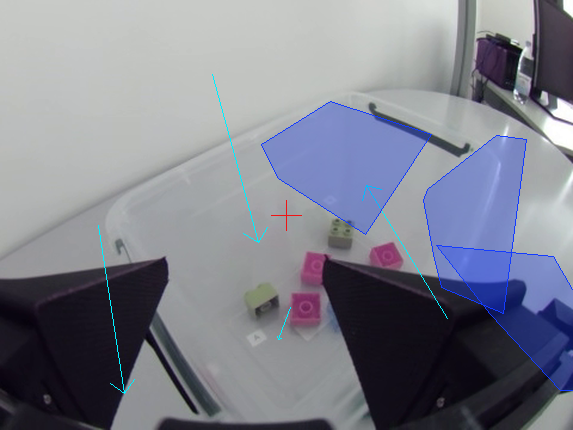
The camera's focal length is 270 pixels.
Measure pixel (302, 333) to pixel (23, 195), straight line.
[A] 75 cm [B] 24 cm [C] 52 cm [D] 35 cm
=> C
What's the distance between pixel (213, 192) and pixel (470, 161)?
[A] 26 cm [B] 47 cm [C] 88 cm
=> A
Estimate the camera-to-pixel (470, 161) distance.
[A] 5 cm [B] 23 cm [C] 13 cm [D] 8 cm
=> B
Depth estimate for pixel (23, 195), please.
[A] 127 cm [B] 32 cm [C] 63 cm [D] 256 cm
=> B
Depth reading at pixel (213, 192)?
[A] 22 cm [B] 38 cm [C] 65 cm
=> A
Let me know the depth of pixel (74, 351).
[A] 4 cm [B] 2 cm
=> A
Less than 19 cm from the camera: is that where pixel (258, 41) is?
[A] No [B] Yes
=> A
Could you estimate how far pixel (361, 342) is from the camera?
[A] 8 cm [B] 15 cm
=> A
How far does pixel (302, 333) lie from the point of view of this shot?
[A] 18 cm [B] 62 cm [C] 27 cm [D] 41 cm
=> C
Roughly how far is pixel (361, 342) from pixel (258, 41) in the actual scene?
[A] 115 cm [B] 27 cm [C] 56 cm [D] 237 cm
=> C
